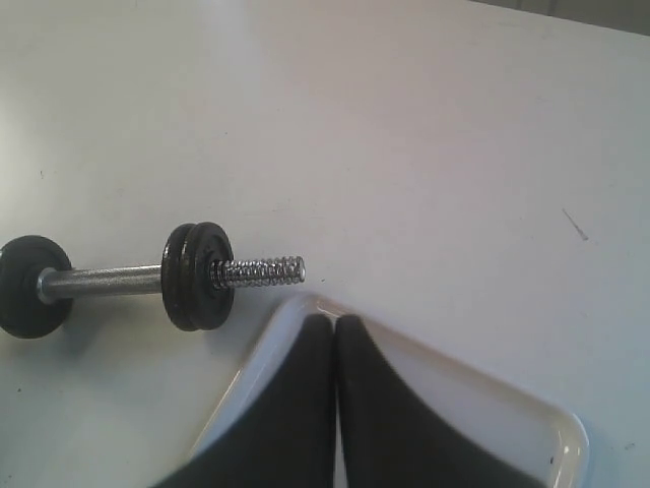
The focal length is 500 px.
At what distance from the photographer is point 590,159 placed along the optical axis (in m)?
0.53

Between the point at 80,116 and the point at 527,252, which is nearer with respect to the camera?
the point at 527,252

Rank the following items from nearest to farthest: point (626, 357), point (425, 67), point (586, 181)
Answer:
point (626, 357) → point (586, 181) → point (425, 67)

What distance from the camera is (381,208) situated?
52.4 centimetres

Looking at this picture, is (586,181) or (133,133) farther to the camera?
(133,133)

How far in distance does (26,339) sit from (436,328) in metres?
0.40

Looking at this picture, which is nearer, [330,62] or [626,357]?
[626,357]

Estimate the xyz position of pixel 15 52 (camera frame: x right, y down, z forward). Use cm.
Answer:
(-46.5, -25.7, 76.3)

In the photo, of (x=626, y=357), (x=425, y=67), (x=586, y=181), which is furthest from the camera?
(x=425, y=67)

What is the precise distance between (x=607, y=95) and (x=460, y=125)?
0.17m

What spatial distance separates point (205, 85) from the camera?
26.15 inches

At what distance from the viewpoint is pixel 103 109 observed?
0.67 m

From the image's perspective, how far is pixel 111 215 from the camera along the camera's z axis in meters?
0.57

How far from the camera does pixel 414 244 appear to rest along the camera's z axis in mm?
496

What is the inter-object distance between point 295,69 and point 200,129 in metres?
0.15

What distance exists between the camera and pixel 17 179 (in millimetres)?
617

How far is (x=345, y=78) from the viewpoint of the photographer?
0.64 m

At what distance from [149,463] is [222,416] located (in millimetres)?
68

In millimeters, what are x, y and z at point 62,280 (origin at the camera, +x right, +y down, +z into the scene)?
(-238, 53, 460)

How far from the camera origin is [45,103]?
68.9 centimetres

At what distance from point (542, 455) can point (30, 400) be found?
1.447 ft

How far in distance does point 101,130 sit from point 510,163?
0.50 meters

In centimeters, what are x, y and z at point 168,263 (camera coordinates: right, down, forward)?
(-12.5, 3.4, 40.6)
